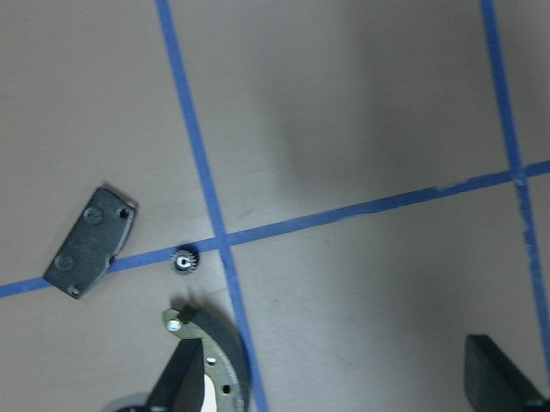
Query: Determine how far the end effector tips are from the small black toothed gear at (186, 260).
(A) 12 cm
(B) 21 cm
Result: B
